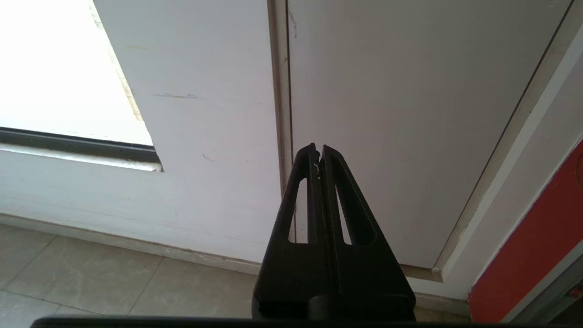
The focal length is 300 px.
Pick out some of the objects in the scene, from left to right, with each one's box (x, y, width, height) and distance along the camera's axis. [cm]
- window: [0, 0, 153, 153]; 93.9 cm
- white door: [288, 0, 280, 268]; 68.5 cm

